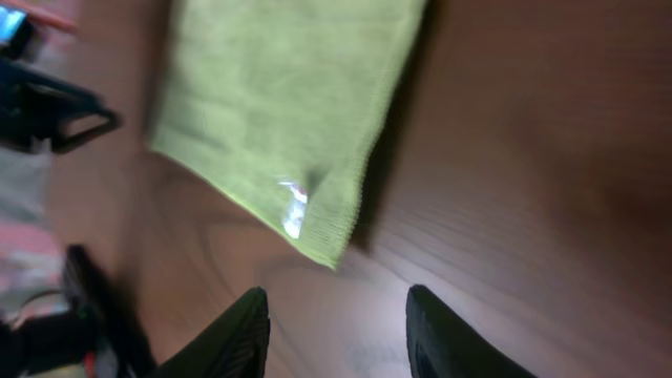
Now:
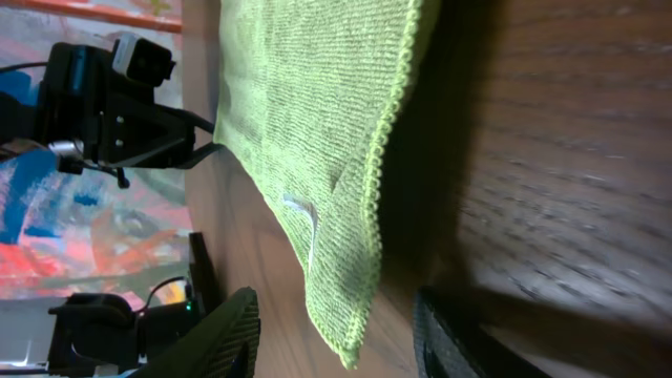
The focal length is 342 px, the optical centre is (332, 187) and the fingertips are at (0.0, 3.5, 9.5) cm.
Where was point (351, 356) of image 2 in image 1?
[336, 261]
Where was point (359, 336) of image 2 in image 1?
[341, 252]
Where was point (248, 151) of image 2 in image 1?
[208, 159]
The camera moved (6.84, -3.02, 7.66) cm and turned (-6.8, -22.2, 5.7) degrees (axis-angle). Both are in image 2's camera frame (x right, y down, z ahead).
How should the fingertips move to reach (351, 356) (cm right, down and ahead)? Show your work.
In image 1: (336, 261)
Lens distortion: small
With the camera's turn undone = (336, 261) rotated by (6.8, 22.2, -5.7) degrees = (481, 216)
Shift in y = 216 − 356 = -140 px
Pixels from centre = 216 − 187 = 29 px
Depth = (focal length × move down − pixels from centre × move ahead) ÷ shift = (342 × (-3.02) − 29 × 7.66) ÷ (-140) = (-1032.84 − 222.14) ÷ (-140) = -1254.98 ÷ (-140) = 9.0 cm
Right of the camera = (x − centre x) × depth ÷ focal length = (351 − 332) × 9.0 ÷ 342 = 0.5 cm
Down from the camera = (y − centre y) × depth ÷ focal length = (356 − 187) × 9.0 ÷ 342 = 4.4 cm
Offset = (right, down, depth) − fingertips = (0.5, 4.4, 9.0) − (0.0, 3.5, 9.5) = (0.5, 0.9, -0.5) cm
Would closing now pinch that exact spot? yes
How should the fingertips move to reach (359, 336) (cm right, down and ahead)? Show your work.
In image 1: (341, 252)
Lens distortion: small
With the camera's turn undone = (341, 252) rotated by (6.8, 22.2, -5.7) degrees = (486, 206)
Shift in y = 206 − 336 = -130 px
Pixels from centre = 206 − 187 = 19 px
Depth = (focal length × move down − pixels from centre × move ahead) ÷ shift = (342 × (-3.02) − 19 × 7.66) ÷ (-130) = (-1032.84 − 145.54) ÷ (-130) = -1178.38 ÷ (-130) = 9.1 cm
Right of the camera = (x − centre x) × depth ÷ focal length = (359 − 332) × 9.1 ÷ 342 = 0.7 cm
Down from the camera = (y − centre y) × depth ÷ focal length = (336 − 187) × 9.1 ÷ 342 = 4.0 cm
Offset = (right, down, depth) − fingertips = (0.7, 4.0, 9.1) − (0.0, 3.5, 9.5) = (0.7, 0.5, -0.4) cm
Would closing now pinch that exact spot? yes
